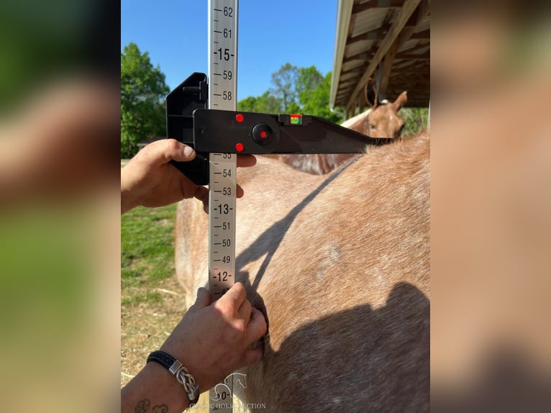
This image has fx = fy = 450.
### How far into the scene is the woven cord bracelet, counting from the camera?
A: 25 cm
B: 54 cm
B

### Which object is longer along its longest side, the black plastic bracket at (248, 131) or the woven cord bracelet?
A: the woven cord bracelet
B: the black plastic bracket
B

